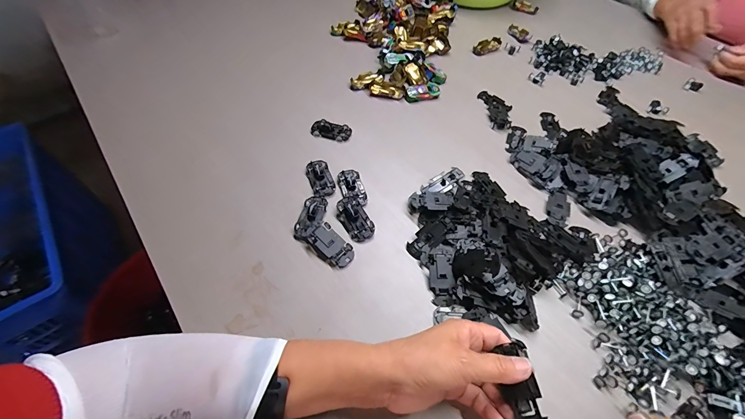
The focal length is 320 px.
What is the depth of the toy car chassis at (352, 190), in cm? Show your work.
Opposite edges: (348, 169), (363, 206)
True span: about 5.6 cm
Apparent span = sqrt((363 - 348)^2 + (206 - 169)^2) = 40 px
Depth = focal length * true span / apparent span = 320 * 5.6 / 40 = 44.8 cm
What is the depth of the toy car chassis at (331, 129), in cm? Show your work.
Opposite edges: (311, 126), (351, 135)
True span: about 6.7 cm
Apparent span = sqrt((351 - 311)^2 + (135 - 126)^2) = 41 px
Depth = focal length * true span / apparent span = 320 * 6.7 / 41 = 52.3 cm
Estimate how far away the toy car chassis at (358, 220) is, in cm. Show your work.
Opposite edges: (340, 199), (368, 239)
True span: about 6.4 cm
Apparent span = sqrt((368 - 340)^2 + (239 - 199)^2) = 49 px
Depth = focal length * true span / apparent span = 320 * 6.4 / 49 = 41.8 cm
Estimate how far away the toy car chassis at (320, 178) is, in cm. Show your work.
Opposite edges: (313, 160), (327, 196)
True span: about 5.5 cm
Apparent span = sqrt((327 - 313)^2 + (196 - 160)^2) = 39 px
Depth = focal length * true span / apparent span = 320 * 5.5 / 39 = 45.1 cm
